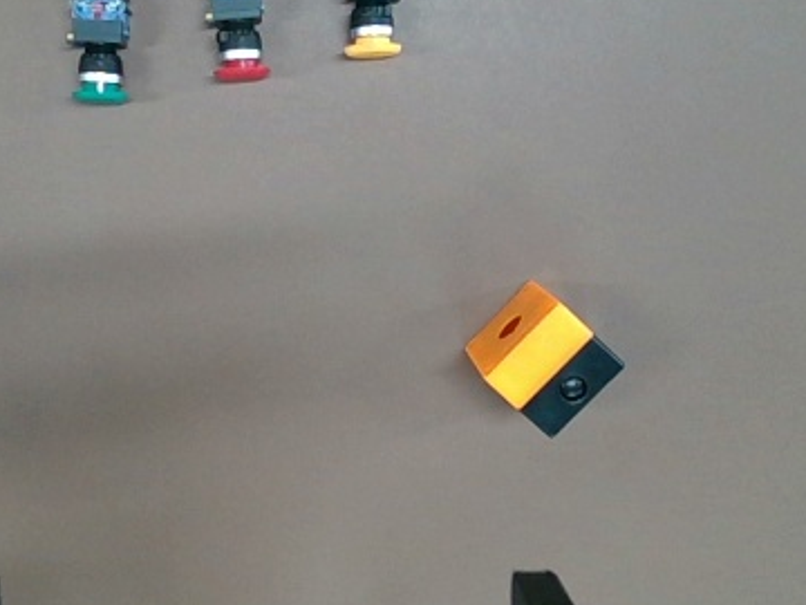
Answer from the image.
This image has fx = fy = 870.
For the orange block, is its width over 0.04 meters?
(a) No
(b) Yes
b
